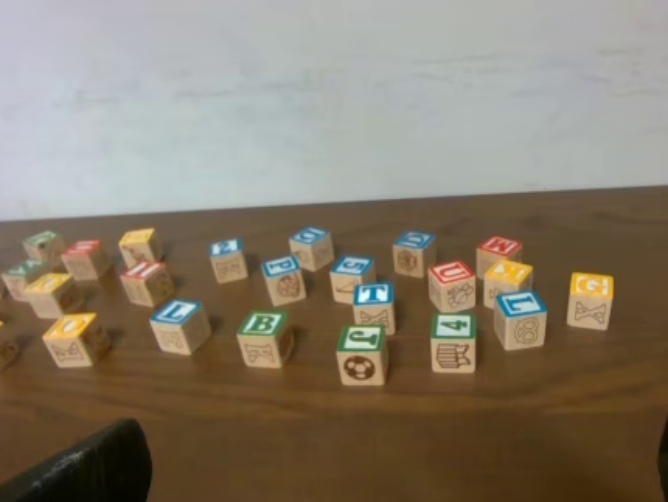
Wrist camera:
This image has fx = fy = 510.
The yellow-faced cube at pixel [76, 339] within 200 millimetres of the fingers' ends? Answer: Nope.
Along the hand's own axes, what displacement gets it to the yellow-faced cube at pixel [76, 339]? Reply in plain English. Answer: You'd move 239 millimetres left, 127 millimetres down and 248 millimetres forward.
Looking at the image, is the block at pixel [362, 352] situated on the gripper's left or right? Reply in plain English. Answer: For the block at pixel [362, 352], it's left.
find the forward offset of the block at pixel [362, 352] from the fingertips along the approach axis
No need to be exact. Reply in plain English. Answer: Around 212 millimetres forward.
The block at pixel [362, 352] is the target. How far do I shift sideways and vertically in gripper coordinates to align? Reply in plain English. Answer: To line the gripper up with the block at pixel [362, 352] in its own frame, it should move 22 millimetres left and 113 millimetres down.
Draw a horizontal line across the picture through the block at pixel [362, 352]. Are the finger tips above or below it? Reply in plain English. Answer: In the picture, the finger tips are below the block at pixel [362, 352].
